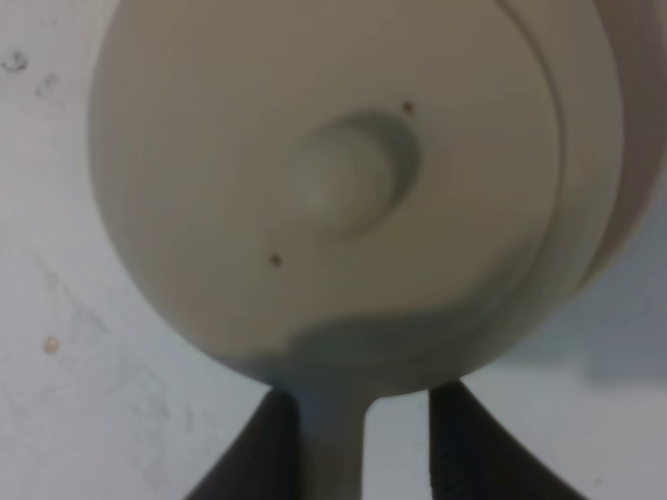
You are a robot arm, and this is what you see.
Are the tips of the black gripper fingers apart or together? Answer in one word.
Apart
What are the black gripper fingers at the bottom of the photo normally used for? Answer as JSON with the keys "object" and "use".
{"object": "gripper fingers", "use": "grasping and holding things"}
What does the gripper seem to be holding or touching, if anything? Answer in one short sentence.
It seems to be at the narrow stem that sticks out from the pale round object.
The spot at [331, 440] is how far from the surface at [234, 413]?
about 0.081 m
